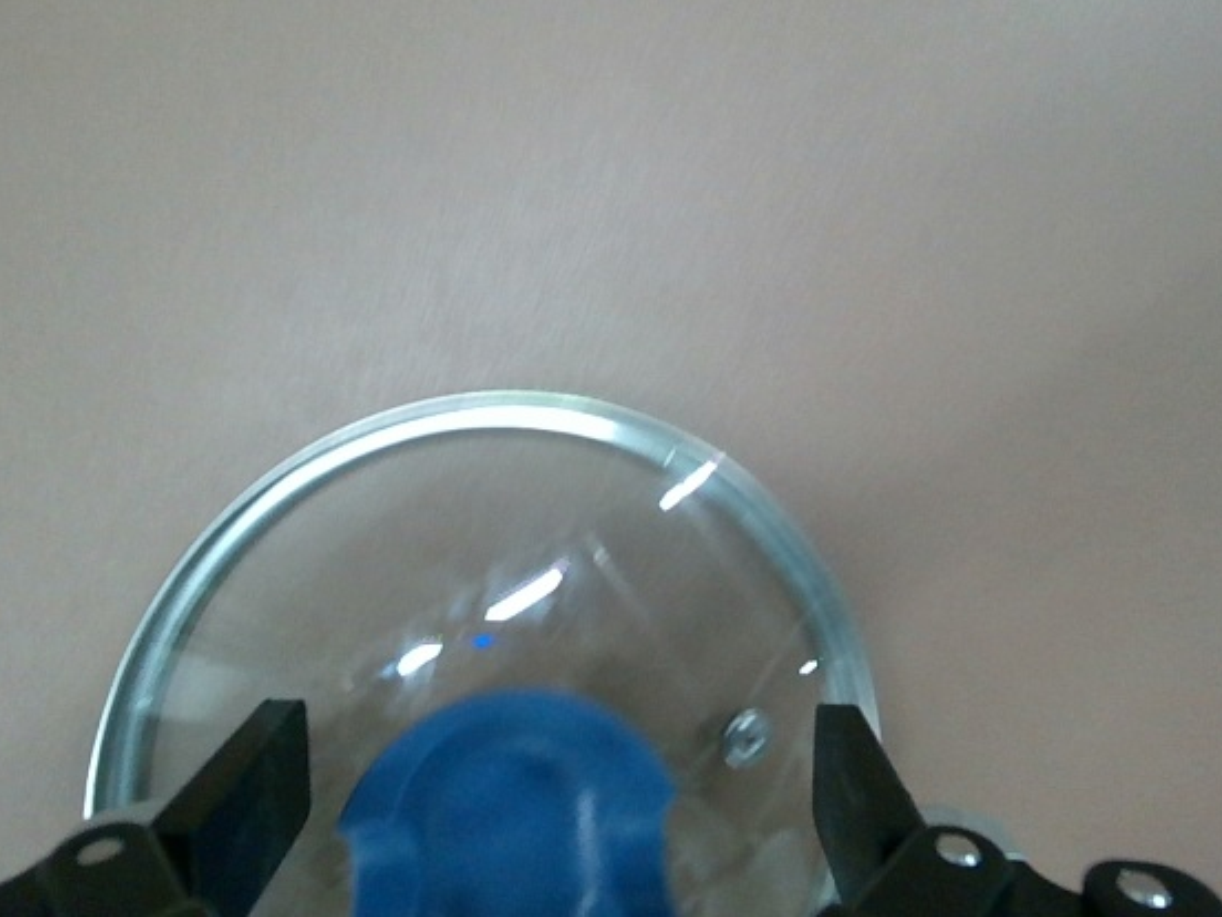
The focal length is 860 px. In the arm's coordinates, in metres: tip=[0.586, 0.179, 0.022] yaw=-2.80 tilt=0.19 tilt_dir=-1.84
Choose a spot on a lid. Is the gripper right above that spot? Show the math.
Lid: at (488, 579)
Going straight down, the gripper lands at: (566, 719)
Gap right in the picture ≈ -0.016 m
Gap up in the picture ≈ 0.024 m
Picture right, in the arm's axes = (cos(yaw), sin(yaw)) = (cos(-2.80), sin(-2.80)) = (-0.942, -0.335)
Picture up, in the arm's axes = (-sin(yaw), cos(yaw)) = (0.335, -0.942)
Move = gap right × picture right + gap up × picture up = -0.016 × (-0.942, -0.335) + 0.024 × (0.335, -0.942) = (0.023, -0.017) m
Target = tip + move = (0.586, 0.179) + (0.023, -0.017) = (0.609, 0.162) m
Distance to move = √(0.023² + (-0.017)²) = 0.029 m
Lined up (within 0.02 m)? 0.029 ≥ 0.02, so no
